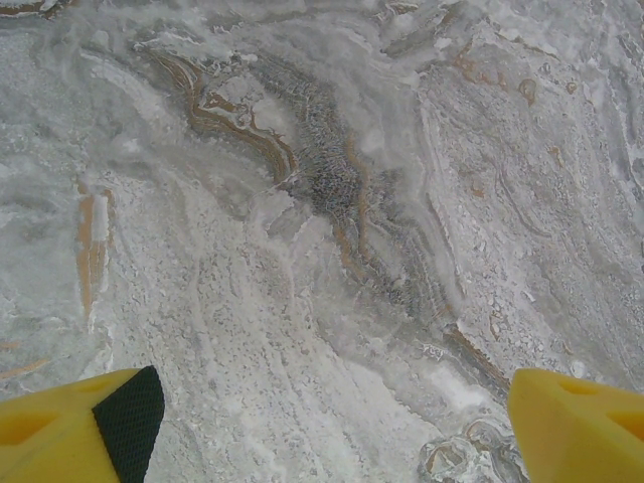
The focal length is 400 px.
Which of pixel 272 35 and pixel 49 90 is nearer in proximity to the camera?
pixel 49 90

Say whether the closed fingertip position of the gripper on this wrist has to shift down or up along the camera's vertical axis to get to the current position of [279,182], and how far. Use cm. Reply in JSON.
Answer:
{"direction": "up", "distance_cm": 6.3}

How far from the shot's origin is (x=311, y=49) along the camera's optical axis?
0.656ft

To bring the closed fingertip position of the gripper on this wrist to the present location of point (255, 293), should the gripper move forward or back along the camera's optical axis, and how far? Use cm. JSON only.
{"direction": "forward", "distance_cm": 8.9}

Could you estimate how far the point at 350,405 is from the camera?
19.0 centimetres

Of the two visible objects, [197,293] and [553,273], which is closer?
[197,293]

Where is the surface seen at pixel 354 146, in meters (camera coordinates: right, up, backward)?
(0.014, 0.049, -0.202)

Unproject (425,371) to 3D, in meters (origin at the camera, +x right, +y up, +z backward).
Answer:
(0.050, -0.066, -0.202)

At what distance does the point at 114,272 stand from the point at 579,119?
0.28 meters

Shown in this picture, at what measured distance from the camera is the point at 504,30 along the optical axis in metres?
0.24

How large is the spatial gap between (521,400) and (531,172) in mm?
181

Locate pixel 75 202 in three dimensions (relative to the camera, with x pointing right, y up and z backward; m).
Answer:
(-0.105, 0.017, -0.164)

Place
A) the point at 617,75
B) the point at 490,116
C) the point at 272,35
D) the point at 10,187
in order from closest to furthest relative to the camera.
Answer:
the point at 10,187 < the point at 272,35 < the point at 490,116 < the point at 617,75

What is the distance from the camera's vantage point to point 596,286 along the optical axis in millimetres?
238

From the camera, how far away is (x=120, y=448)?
77 millimetres

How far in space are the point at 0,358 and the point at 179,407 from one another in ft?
0.23

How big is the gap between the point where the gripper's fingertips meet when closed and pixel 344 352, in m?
0.10

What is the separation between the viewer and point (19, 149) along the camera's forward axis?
160 millimetres

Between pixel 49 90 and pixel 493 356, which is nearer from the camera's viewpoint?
pixel 49 90

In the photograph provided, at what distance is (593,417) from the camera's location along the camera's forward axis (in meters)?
0.07

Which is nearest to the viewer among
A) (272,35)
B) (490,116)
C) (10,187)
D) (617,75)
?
(10,187)

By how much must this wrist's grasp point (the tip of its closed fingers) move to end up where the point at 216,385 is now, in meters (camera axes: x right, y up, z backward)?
(-0.050, -0.028, -0.081)

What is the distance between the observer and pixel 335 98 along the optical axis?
7.93 inches

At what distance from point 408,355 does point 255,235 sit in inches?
3.83

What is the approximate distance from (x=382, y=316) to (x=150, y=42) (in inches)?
6.66

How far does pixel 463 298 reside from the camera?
212 millimetres

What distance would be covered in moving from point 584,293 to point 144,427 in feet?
0.81
